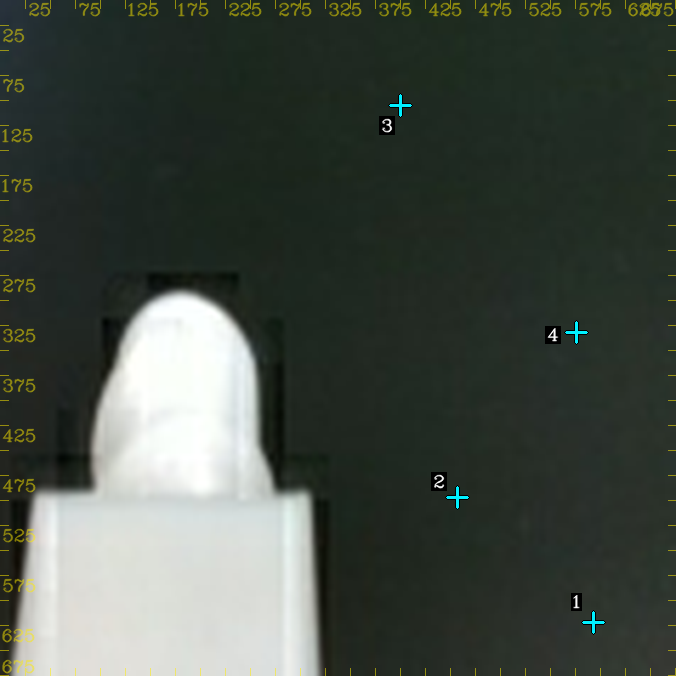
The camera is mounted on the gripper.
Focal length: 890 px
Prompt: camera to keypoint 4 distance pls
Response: 0.158 meters

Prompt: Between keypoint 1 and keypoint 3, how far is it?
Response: 0.076 meters

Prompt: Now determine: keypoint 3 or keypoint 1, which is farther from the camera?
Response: keypoint 3

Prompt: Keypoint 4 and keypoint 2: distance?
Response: 0.033 meters

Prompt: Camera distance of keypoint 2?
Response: 0.139 meters

